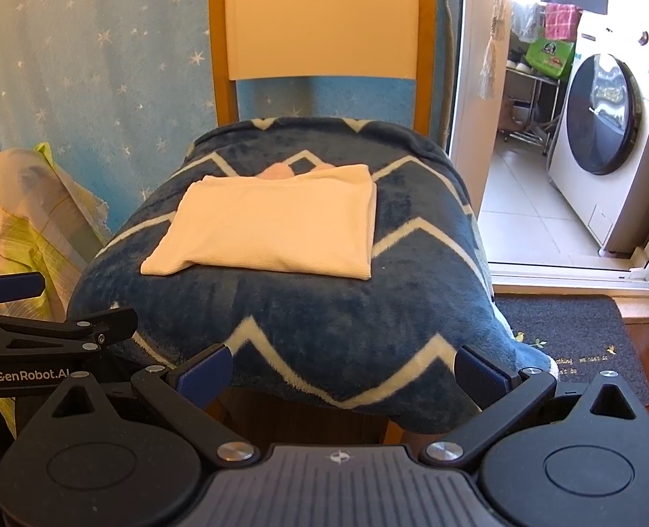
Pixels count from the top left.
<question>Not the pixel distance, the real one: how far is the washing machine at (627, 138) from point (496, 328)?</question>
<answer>93.8 centimetres.</answer>
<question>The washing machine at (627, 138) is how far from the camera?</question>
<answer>67.0 centimetres.</answer>
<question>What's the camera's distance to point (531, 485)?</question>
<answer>4.2 centimetres.</answer>
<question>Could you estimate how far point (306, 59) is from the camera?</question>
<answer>45.4 centimetres.</answer>
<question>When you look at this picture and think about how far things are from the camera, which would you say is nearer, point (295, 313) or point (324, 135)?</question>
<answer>Point (295, 313).</answer>
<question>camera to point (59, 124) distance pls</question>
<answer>52.5 centimetres.</answer>
